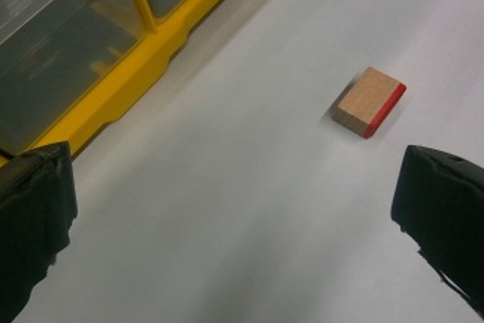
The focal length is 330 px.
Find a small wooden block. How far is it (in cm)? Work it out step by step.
Pixel: (366, 103)
Endpoints: (349, 127), (387, 76)
Span in pixels = sqrt((387 - 349)^2 + (127 - 76)^2) = 64 px
True span: about 3.8 cm
Depth = focal length * true span / span in pixels = 330 * 3.8 / 64 = 19.6 cm
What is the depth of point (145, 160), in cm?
20.7
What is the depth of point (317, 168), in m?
0.188
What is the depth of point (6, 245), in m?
0.062
